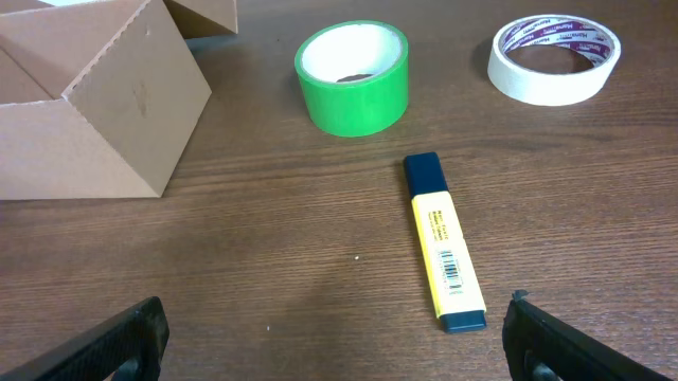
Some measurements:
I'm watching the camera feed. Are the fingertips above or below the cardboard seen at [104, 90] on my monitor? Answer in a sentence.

The fingertips appear below the cardboard seen at [104, 90] in the picture.

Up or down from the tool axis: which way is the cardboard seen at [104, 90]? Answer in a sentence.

In gripper coordinates, the vertical direction toward the cardboard seen at [104, 90] is up.

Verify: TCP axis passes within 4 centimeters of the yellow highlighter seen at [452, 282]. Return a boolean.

False

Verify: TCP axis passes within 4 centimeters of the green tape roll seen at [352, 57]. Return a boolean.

False

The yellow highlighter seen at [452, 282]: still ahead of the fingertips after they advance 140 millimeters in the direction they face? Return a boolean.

False

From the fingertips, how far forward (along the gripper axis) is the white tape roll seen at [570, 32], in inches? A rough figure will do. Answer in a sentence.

Counting only the direction the gripper points, the white tape roll seen at [570, 32] is ahead of the jaw tips by 10 inches.

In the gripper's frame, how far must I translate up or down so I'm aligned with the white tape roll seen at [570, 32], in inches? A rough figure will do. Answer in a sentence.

In the end effector's frame, the vertical correction needed to align with the white tape roll seen at [570, 32] is 3 inches up.

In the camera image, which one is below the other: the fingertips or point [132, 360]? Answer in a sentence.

In the camera image, point [132, 360] is below the fingertips.

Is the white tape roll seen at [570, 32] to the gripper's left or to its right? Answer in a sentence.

Measured against the claw, the white tape roll seen at [570, 32] lies right.

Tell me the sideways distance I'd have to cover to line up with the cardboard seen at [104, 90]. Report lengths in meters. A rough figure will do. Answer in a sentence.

Measured sideways from the fingers, the position of the cardboard seen at [104, 90] is 0.15 meters left.

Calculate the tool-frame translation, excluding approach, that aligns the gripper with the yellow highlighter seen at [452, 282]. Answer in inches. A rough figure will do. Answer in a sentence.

To line the gripper up with the yellow highlighter seen at [452, 282] in its own frame, it should move 2 inches right and 2 inches down.

